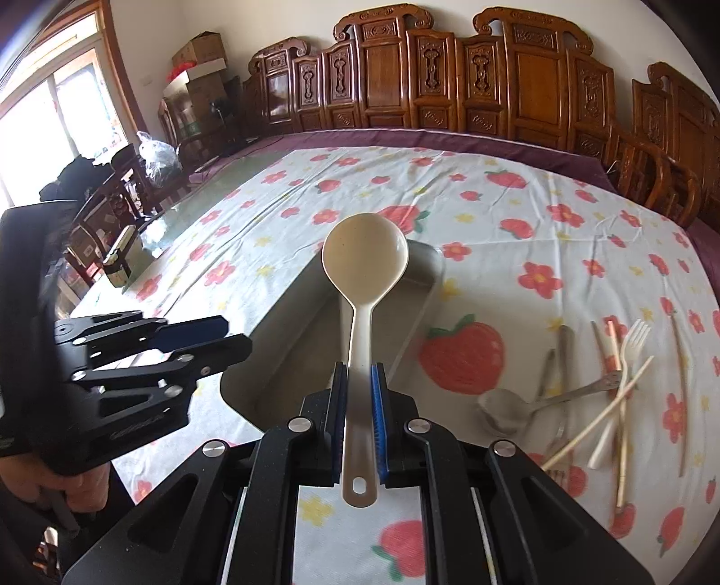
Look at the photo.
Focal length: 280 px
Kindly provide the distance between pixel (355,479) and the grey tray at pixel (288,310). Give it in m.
0.184 m.
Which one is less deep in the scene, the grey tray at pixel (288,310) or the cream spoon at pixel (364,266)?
The cream spoon.
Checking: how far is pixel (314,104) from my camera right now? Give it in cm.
122.7 cm.
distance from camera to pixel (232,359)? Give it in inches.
5.9 in.
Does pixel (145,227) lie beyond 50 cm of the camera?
Yes.
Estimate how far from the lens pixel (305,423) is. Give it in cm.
7.9 cm.
